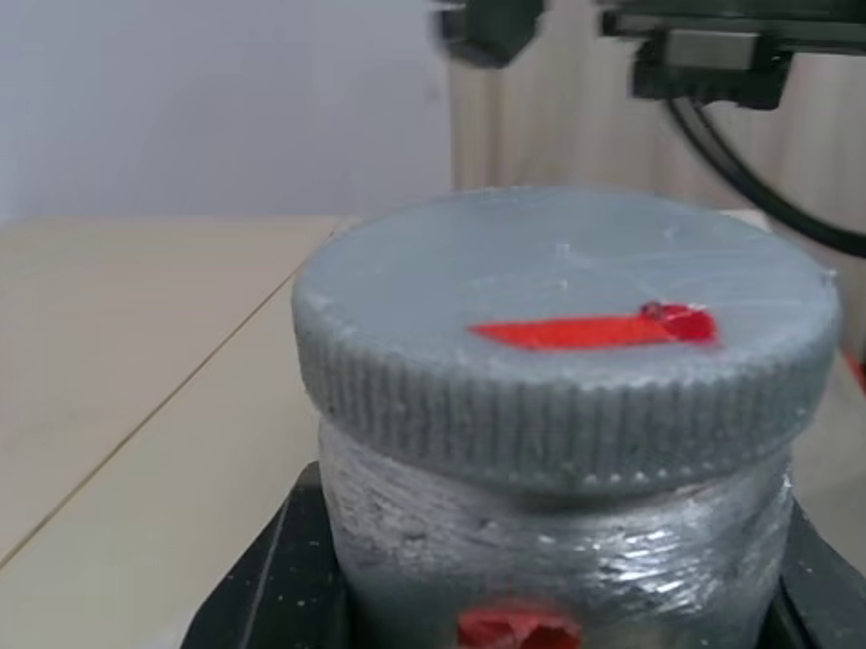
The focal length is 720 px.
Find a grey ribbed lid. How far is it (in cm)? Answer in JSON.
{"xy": [651, 247], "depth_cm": 6.7}
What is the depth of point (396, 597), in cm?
6.1
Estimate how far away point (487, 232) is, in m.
0.071
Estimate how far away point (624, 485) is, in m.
0.052
